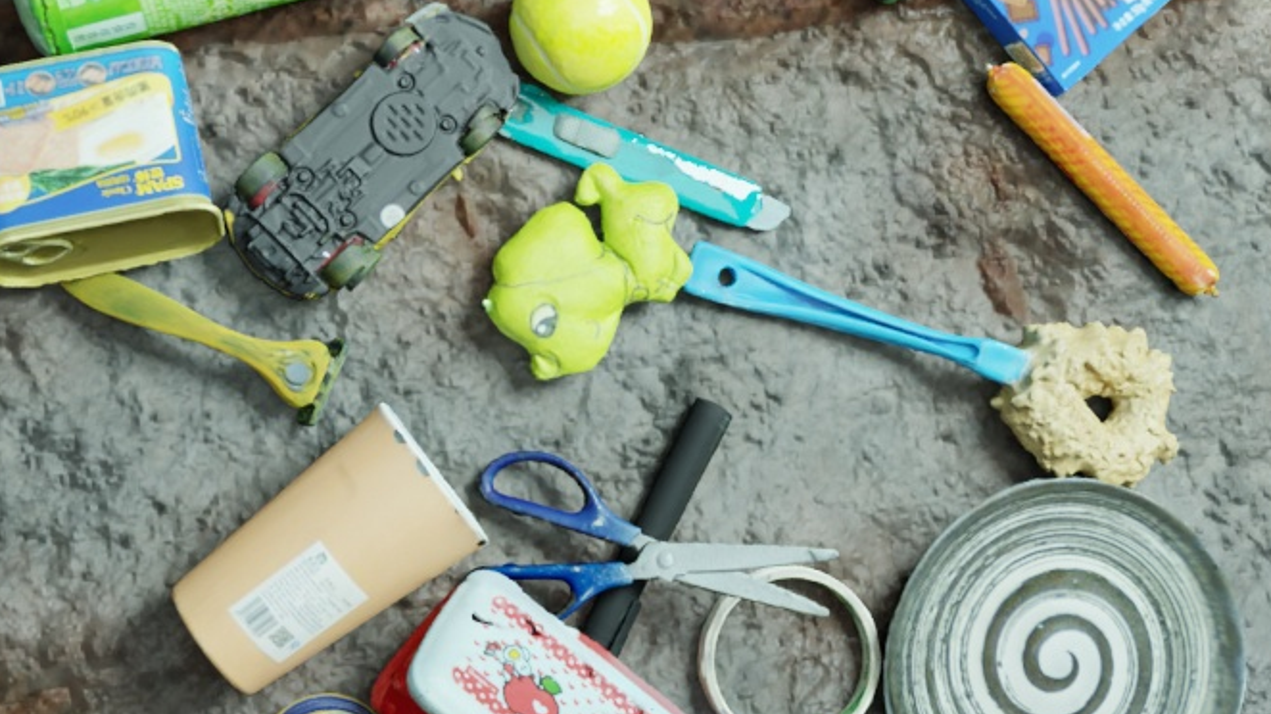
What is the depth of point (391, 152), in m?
0.784
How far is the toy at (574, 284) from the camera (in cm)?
82.0
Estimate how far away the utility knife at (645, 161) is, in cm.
83.9
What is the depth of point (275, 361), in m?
0.778
